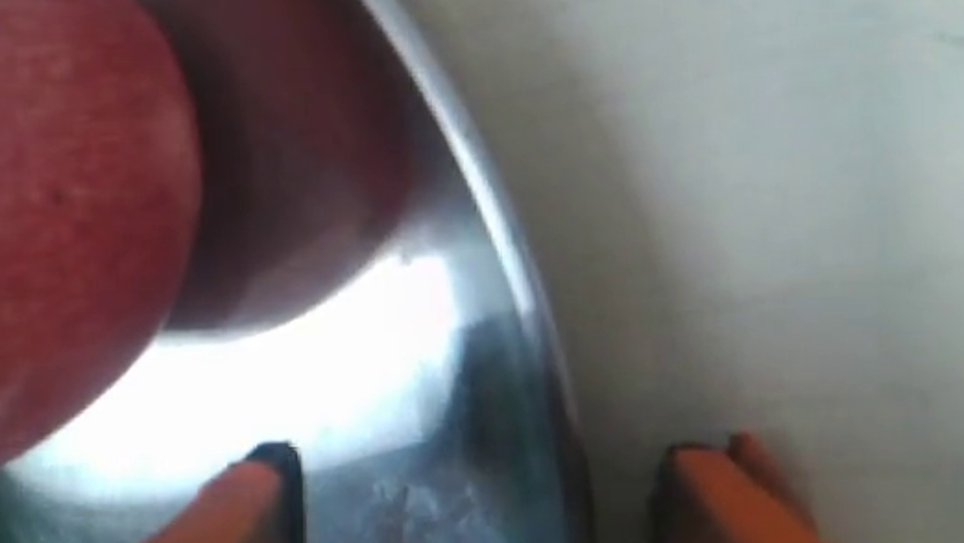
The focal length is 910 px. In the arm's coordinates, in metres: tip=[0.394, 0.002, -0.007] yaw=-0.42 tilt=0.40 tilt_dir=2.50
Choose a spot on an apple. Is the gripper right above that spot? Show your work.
Apple: at (12, 176)
Spot straight below the gripper: (500, 491)
Gap right in the image ~ -0.046 m
Gap up in the image ~ 0.044 m
Image right, in the arm's axes = (cos(yaw), sin(yaw)) = (cos(-0.42), sin(-0.42)) = (0.913, -0.408)
Image up, in the arm's axes = (-sin(yaw), cos(yaw)) = (0.408, 0.913)
Move = gap right * image right + gap up * image up = -0.046 * (0.913, -0.408) + 0.044 * (0.408, 0.913) = (-0.024, 0.059) m
Target = tip + move = (0.394, 0.002) + (-0.024, 0.059) = (0.370, 0.061) m
Length of the move = sqrt((-0.024)**2 + 0.059**2) = 0.064 m
Lined up (within 0.02 m)? 0.064 >= 0.02, so no
